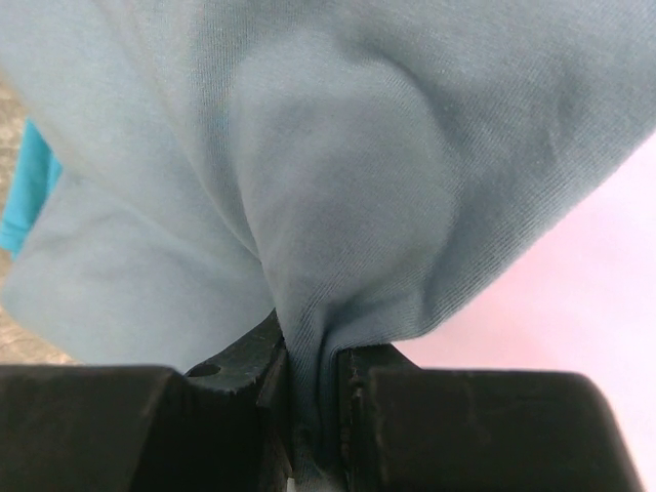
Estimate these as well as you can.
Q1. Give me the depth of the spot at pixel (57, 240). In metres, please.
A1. roughly 0.198 metres

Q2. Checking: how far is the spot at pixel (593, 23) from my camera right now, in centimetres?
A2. roughly 8.8 centimetres

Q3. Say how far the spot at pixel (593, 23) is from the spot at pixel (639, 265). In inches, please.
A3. roughly 7.5 inches

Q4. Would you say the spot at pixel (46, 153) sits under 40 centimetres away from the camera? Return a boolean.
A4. true

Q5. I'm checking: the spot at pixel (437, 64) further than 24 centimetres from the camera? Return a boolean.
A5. false

